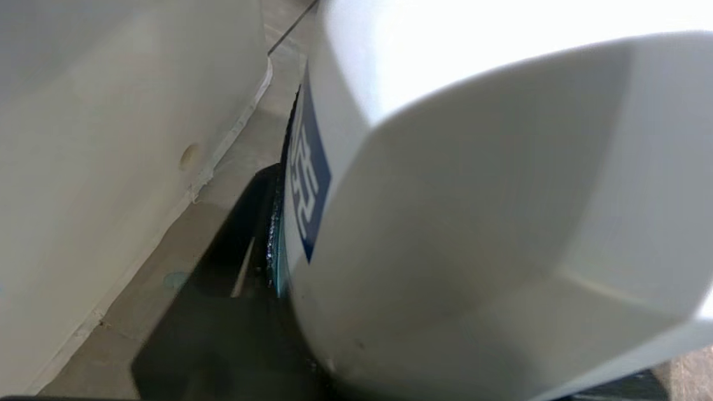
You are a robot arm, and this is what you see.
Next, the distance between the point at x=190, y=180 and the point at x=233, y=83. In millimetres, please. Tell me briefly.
Just about 59 mm.
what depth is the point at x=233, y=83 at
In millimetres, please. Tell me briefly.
About 228 mm.
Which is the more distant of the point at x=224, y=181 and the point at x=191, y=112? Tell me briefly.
The point at x=224, y=181, it's more distant.
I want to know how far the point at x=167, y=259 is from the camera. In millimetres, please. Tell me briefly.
Somewhere near 213 mm.
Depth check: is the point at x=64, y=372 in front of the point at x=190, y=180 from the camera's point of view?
Yes
